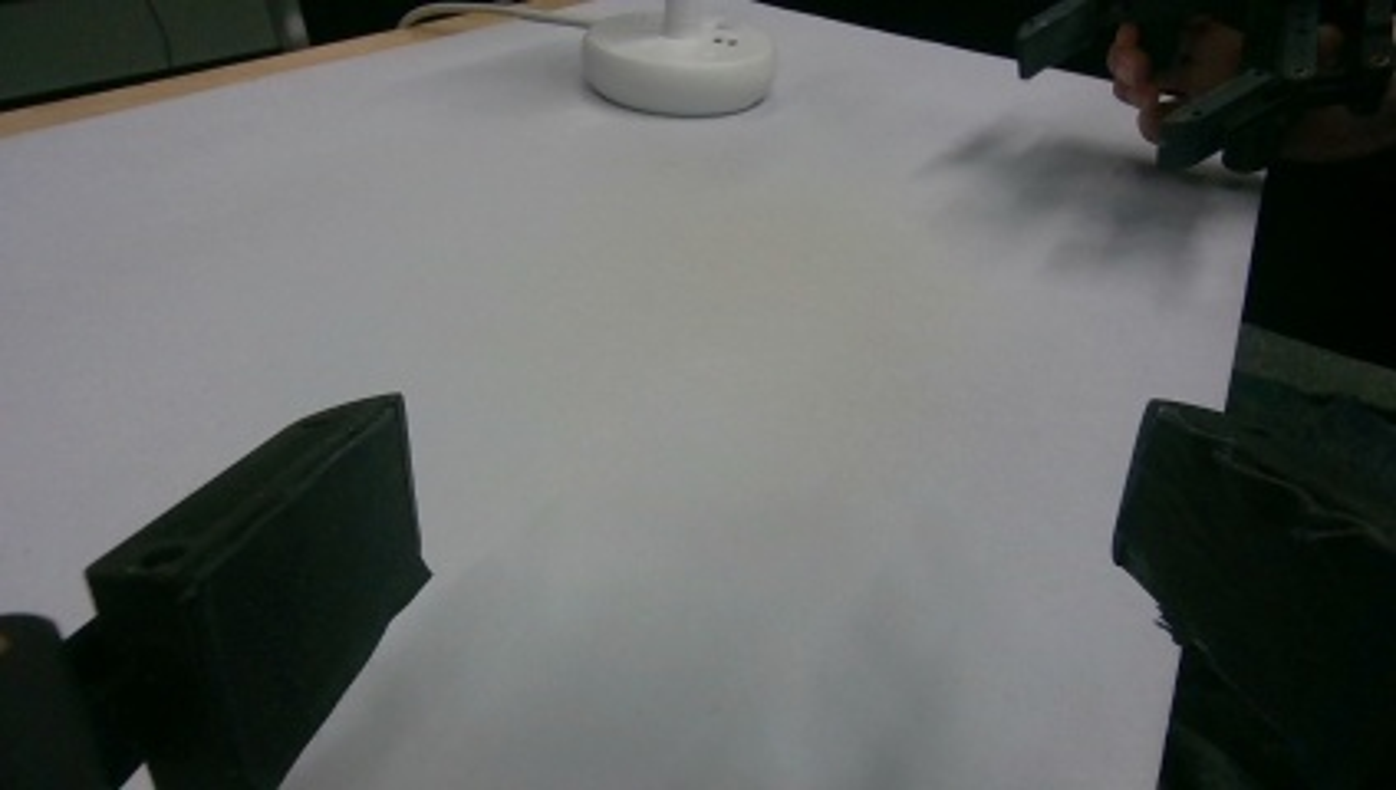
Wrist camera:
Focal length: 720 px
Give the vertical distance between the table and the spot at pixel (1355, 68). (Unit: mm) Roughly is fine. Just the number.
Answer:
81
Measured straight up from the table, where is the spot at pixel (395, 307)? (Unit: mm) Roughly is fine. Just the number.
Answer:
0
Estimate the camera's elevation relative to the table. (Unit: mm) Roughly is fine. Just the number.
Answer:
150
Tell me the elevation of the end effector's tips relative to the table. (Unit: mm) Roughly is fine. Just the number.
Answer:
70
